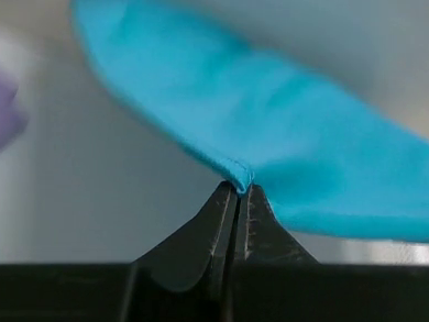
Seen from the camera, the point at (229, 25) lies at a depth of 55.2 cm.
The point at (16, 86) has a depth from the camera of 52.5 cm.
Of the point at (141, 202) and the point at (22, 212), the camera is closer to the point at (22, 212).
